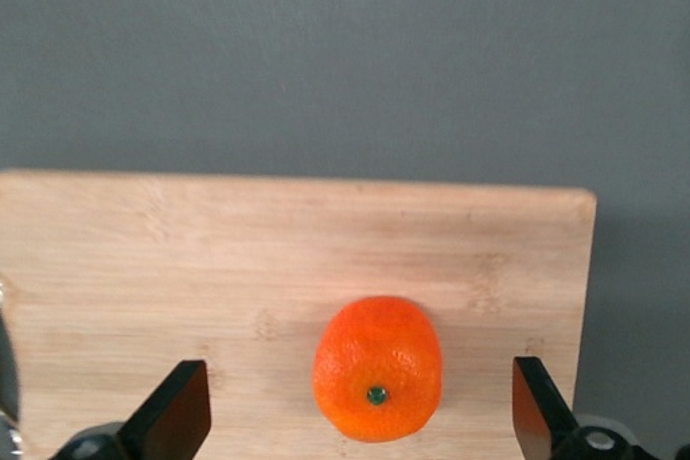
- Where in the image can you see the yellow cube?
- This image doesn't seem to have a yellow cube in it.
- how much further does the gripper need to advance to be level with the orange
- Around 0.081 meters.
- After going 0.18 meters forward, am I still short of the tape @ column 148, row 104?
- I can't find the tape in this picture.
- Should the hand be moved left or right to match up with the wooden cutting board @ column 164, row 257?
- Left.
